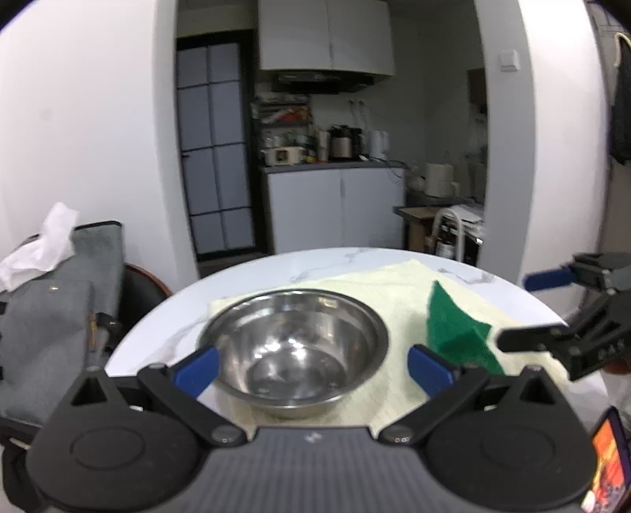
Camera-to-steel bowl located at x=294, y=347 range?
approximately 10.7 inches
Would the round marble table located at x=252, y=272 be farther from the viewpoint than the pale yellow cloth located at x=398, y=282? True or false?
true
From this vantage point, how far off is the surface at x=211, y=178?
approximately 81.6 inches
which one closer to camera, the surface at x=159, y=265 or the surface at x=417, y=241?
the surface at x=159, y=265
Which object, the surface at x=67, y=269 or the surface at x=373, y=139, has more distance to the camera?
the surface at x=373, y=139
What's the length of the vector from the surface at x=211, y=178 to the steel bowl located at x=294, y=347?
approximately 83.9 inches
